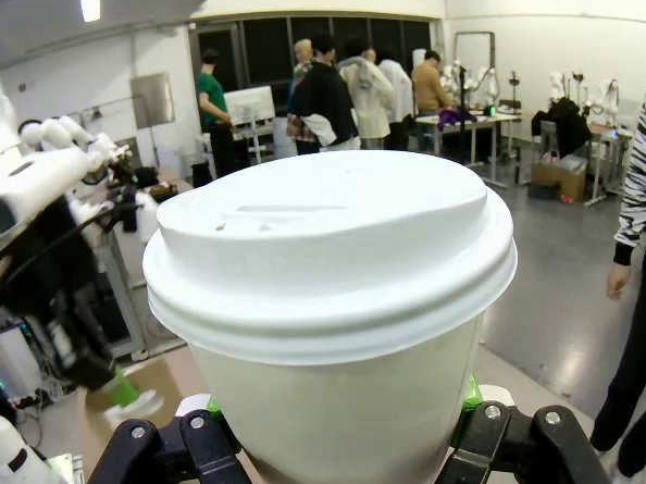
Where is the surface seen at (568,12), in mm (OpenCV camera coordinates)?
(3995, -3793, 4806)

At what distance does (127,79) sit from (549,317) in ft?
20.312

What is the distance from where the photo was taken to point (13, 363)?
1685 mm

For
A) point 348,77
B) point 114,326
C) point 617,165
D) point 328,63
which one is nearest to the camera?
point 114,326

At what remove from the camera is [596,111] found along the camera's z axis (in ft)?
12.193

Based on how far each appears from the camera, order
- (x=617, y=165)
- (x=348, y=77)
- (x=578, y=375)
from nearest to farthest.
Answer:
(x=578, y=375), (x=348, y=77), (x=617, y=165)

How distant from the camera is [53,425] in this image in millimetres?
1638

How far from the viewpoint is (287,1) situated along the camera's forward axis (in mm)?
5962

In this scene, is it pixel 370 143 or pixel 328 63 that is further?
pixel 370 143

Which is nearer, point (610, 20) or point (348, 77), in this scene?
point (348, 77)

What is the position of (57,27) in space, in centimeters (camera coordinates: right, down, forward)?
(-326.2, -267.9, 357.6)

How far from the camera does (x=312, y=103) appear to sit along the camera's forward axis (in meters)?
2.874

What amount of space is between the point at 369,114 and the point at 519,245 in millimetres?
1703

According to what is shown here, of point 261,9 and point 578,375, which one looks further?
point 261,9

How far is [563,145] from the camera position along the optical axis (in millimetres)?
3635

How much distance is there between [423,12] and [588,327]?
7566 mm

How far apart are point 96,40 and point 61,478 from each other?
6218 mm

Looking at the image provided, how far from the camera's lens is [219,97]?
4.039m

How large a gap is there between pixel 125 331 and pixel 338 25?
21.543 ft

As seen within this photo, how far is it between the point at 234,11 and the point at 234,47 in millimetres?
626

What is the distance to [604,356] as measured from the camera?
5.855 feet

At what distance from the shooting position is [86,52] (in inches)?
188.44

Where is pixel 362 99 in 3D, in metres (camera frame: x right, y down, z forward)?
(0.340, -1.224, 3.250)
